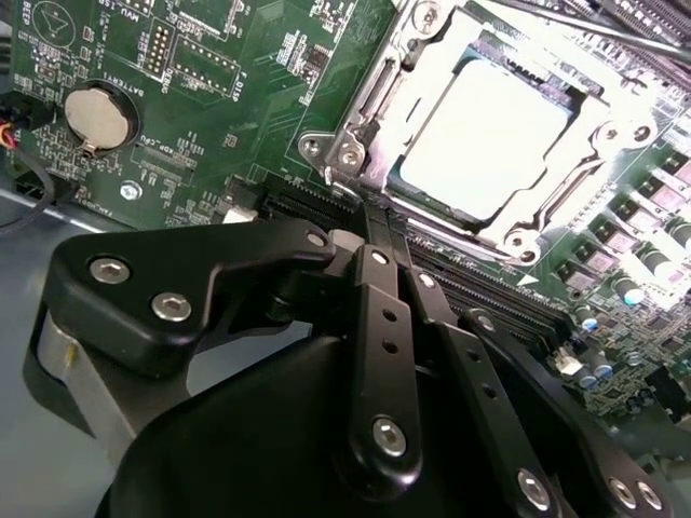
the spot at (x=614, y=107) depth: 13.3 cm.
the spot at (x=22, y=114) distance to camera: 13.0 cm.
the spot at (x=176, y=216) depth estimate: 16.3 cm.
the spot at (x=261, y=209) camera distance: 14.9 cm.
the spot at (x=468, y=217) camera depth: 15.5 cm.
sensor-to-spot at (x=645, y=75) distance: 12.9 cm.
